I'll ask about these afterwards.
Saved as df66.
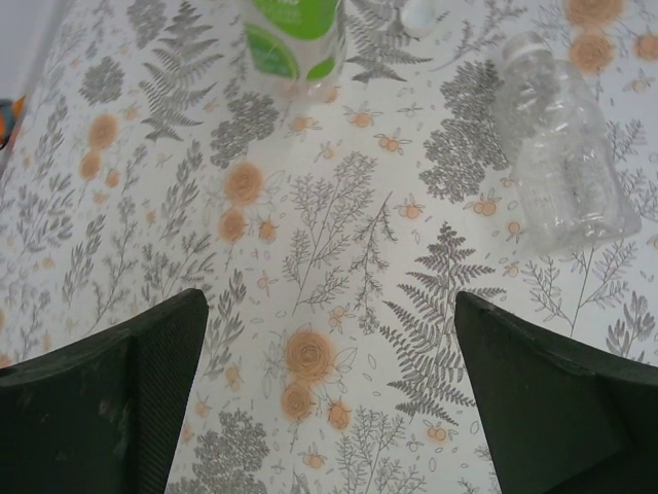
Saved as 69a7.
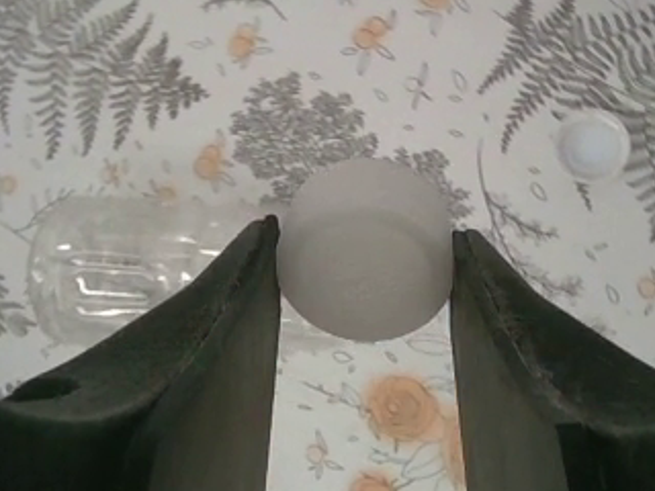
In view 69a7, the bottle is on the left.
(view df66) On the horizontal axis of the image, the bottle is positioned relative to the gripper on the right.
